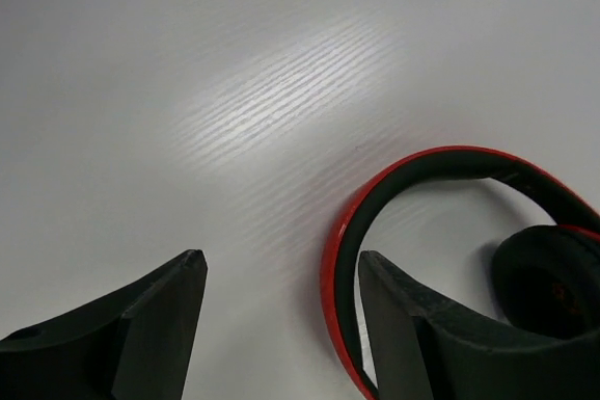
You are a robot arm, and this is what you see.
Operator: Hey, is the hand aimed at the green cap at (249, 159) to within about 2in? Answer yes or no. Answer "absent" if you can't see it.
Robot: absent
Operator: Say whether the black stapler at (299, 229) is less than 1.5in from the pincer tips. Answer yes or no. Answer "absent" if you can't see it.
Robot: absent
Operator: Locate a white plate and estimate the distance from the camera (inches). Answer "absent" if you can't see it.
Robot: absent
